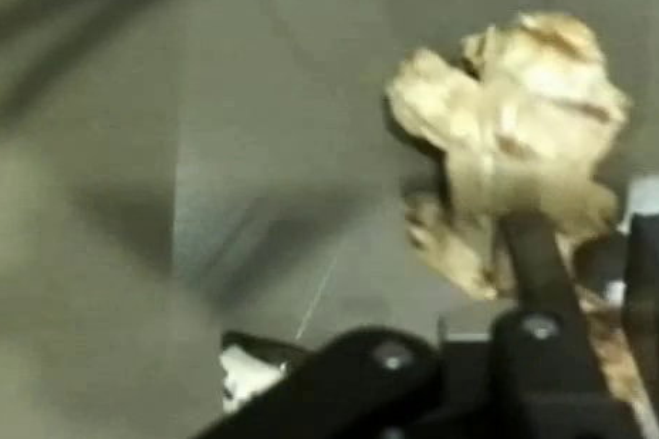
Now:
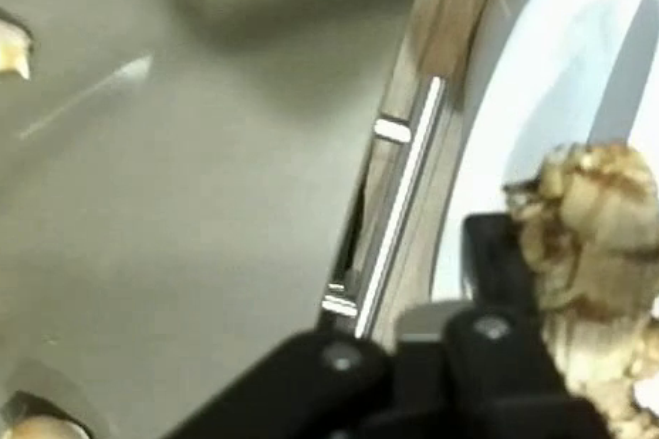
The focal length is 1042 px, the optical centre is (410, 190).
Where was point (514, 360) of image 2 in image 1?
on the gripper
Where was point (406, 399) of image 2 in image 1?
on the gripper
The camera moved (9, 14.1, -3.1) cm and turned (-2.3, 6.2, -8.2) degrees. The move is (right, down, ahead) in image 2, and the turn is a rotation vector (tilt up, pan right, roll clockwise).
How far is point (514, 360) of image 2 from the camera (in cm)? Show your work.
Match in image 1: it moves with the camera, so can't triangulate
Depth by eye: about 12.2 cm
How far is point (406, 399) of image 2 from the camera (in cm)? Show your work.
Match in image 1: it moves with the camera, so can't triangulate
Depth by eye: about 12.2 cm
